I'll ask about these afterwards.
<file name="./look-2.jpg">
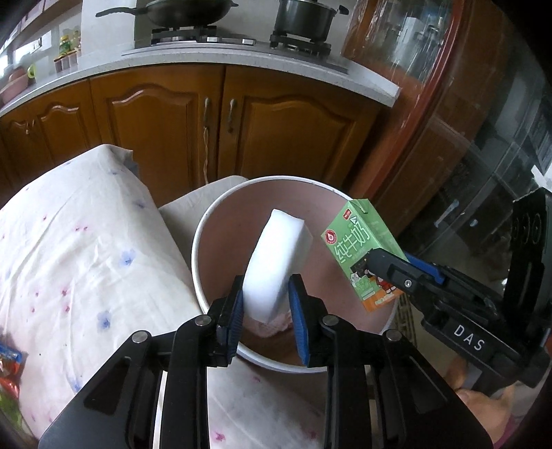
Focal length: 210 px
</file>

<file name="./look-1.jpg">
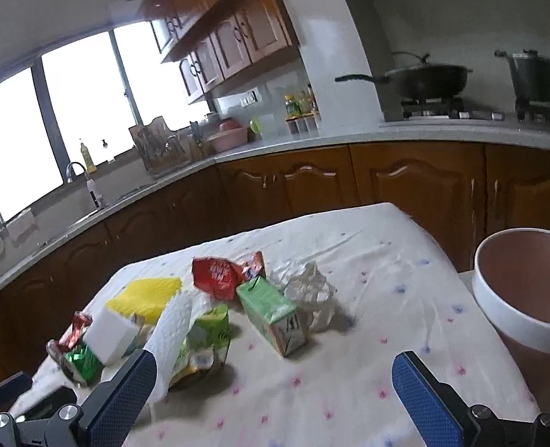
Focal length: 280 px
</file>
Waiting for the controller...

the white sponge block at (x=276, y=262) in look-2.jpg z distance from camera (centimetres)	9.9
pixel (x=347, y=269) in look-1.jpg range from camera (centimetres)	36.1
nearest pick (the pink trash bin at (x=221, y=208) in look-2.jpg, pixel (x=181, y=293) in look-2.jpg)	pixel (x=181, y=293) in look-2.jpg
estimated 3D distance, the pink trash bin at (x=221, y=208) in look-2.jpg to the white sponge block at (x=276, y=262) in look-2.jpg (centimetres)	11.8
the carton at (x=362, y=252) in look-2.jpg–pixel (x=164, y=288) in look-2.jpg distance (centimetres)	16.1
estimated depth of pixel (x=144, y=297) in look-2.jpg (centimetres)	14.9
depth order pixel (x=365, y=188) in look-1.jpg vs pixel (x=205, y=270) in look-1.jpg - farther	pixel (x=365, y=188) in look-1.jpg
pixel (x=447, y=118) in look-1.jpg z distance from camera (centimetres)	75.3
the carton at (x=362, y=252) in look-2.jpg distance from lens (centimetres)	14.9
